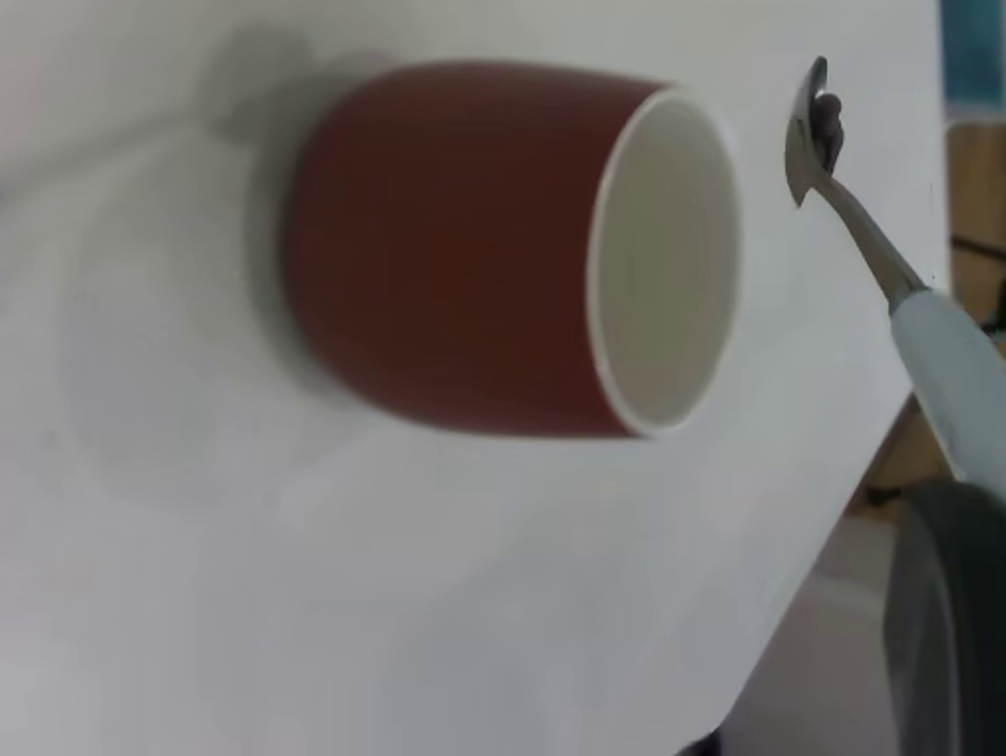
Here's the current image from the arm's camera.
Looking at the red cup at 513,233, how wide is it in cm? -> 11.3 centimetres.
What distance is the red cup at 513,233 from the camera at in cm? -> 25.0 centimetres.
